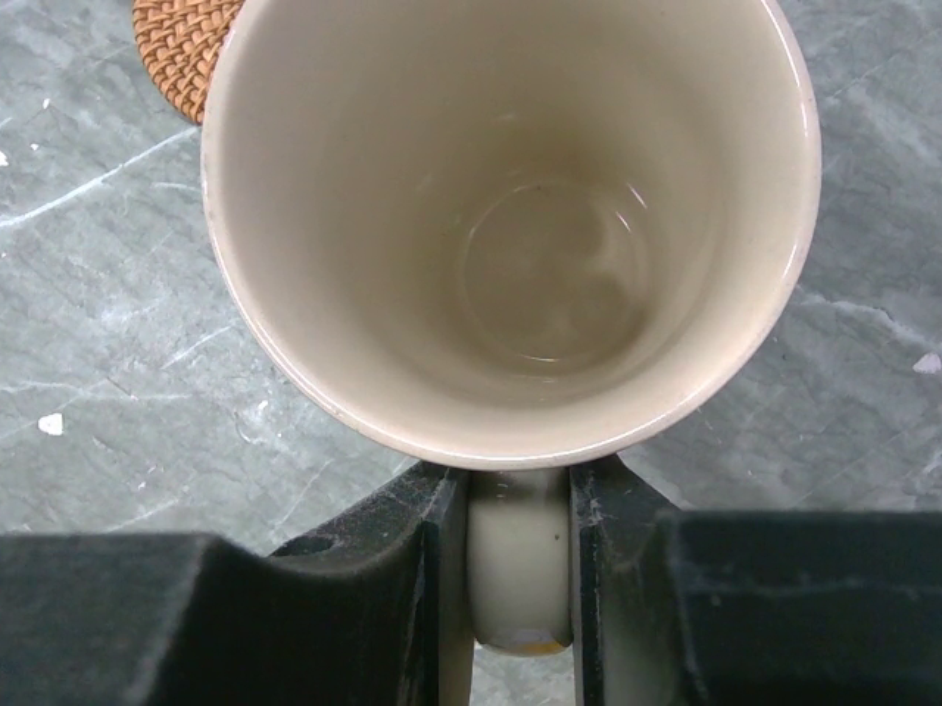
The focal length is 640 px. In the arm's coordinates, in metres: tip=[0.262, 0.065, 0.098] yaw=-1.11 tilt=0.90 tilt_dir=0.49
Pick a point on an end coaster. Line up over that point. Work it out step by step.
End coaster: at (186, 65)
Going straight down, the gripper lands at: (530, 430)
Error right in the image ≈ -0.137 m
Error up in the image ≈ 0.131 m
Image right, in the arm's axes = (cos(yaw), sin(yaw)) = (cos(-1.11), sin(-1.11)) = (0.445, -0.896)
Image up, in the arm's axes = (-sin(yaw), cos(yaw)) = (0.896, 0.445)
Move = error right × image right + error up × image up = -0.137 × (0.445, -0.896) + 0.131 × (0.896, 0.445) = (0.056, 0.181) m
New position = tip + move = (0.262, 0.065) + (0.056, 0.181) = (0.318, 0.246) m
Length of the move = √(0.056² + 0.181²) = 0.189 m
Lined up to begin with (within 0.02 m)? 0.189 ≥ 0.02, so no
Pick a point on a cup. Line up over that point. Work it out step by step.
Cup: at (510, 177)
Going straight down, the gripper lands at: (530, 430)
Error right in the image ≈ -0.009 m
Error up in the image ≈ 0.074 m
Image right, in the arm's axes = (cos(yaw), sin(yaw)) = (cos(-1.11), sin(-1.11)) = (0.445, -0.896)
Image up, in the arm's axes = (-sin(yaw), cos(yaw)) = (0.896, 0.445)
Move = error right × image right + error up × image up = -0.009 × (0.445, -0.896) + 0.074 × (0.896, 0.445) = (0.062, 0.041) m
New position = tip + move = (0.262, 0.065) + (0.062, 0.041) = (0.324, 0.106) m
Length of the move = √(0.062² + 0.041²) = 0.074 m
Lined up to begin with (within 0.02 m)? 0.074 ≥ 0.02, so no
